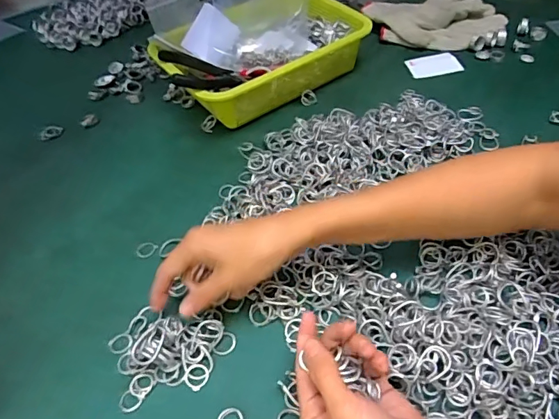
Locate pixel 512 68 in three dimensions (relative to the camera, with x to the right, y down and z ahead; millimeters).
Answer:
(341, -207, 651)

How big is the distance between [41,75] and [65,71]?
0.116ft

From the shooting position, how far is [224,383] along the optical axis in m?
0.40

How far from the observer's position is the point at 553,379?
0.34 metres

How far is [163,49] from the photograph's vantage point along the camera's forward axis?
24.80 inches

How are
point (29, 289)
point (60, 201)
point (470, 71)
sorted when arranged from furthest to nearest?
1. point (470, 71)
2. point (60, 201)
3. point (29, 289)

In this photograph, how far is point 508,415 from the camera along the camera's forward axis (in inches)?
13.03

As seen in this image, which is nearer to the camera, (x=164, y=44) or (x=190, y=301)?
(x=190, y=301)

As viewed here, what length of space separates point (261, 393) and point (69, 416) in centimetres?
15.2

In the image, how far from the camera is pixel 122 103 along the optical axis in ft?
2.33

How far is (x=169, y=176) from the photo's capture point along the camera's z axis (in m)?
0.59

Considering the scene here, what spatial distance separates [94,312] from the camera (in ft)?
1.54

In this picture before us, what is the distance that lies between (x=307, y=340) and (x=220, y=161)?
0.32m

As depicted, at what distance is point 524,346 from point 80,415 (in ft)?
1.18

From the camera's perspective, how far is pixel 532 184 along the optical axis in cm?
34.3

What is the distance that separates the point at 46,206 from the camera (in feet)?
1.89

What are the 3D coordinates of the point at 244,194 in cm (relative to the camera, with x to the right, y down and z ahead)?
(-3.6, -1.6, 53.6)

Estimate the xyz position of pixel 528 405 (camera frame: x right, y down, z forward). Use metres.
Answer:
(0.187, 0.147, 0.335)

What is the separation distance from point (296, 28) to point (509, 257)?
44.7 centimetres

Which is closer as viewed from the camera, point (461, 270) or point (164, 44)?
point (461, 270)

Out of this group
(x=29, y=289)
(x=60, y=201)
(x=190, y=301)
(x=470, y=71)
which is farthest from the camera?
(x=470, y=71)

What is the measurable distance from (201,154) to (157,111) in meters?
0.13
